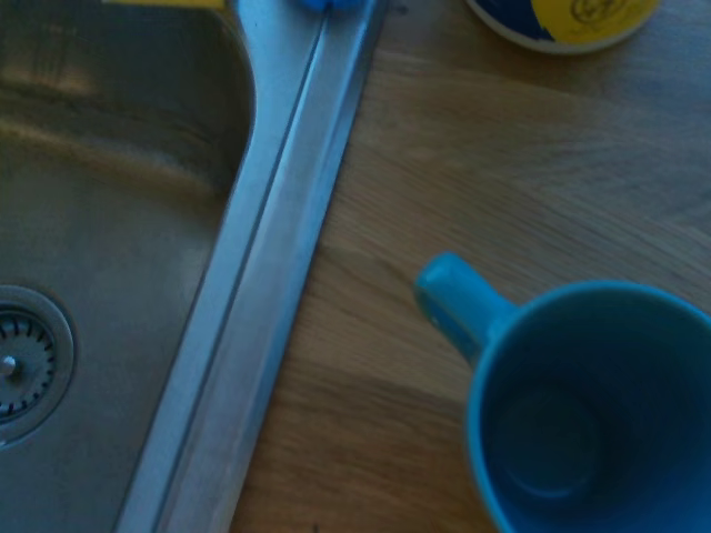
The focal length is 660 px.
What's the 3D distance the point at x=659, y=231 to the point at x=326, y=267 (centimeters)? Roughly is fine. About 15 centimeters.
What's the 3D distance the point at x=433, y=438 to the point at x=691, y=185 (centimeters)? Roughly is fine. About 17 centimeters.
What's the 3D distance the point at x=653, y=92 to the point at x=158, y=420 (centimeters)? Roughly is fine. About 27 centimeters.
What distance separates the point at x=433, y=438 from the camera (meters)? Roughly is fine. About 0.28 meters.
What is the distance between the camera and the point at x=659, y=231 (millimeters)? About 303 millimeters.
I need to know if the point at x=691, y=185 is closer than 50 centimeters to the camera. Yes.
